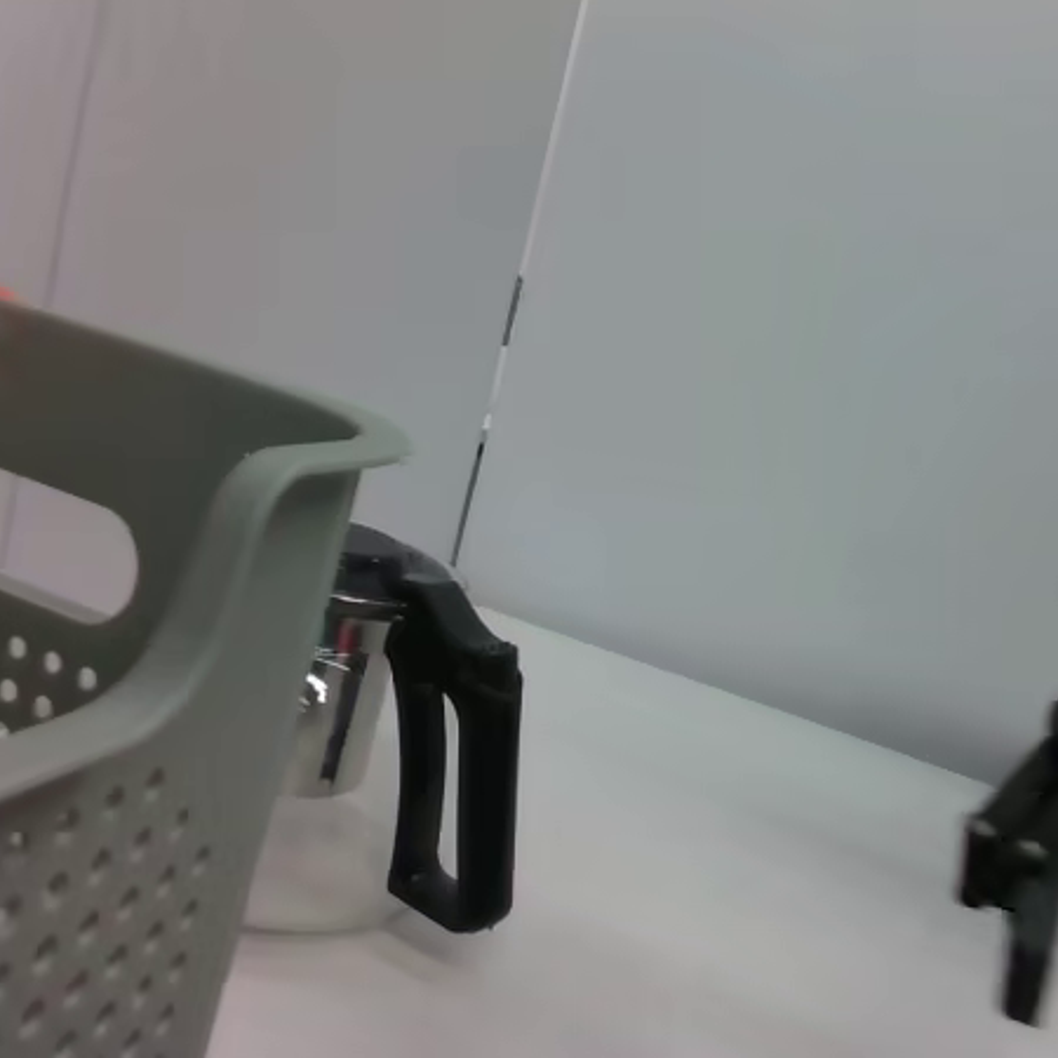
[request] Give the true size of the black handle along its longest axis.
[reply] 0.110 m
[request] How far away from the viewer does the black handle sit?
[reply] 0.447 m
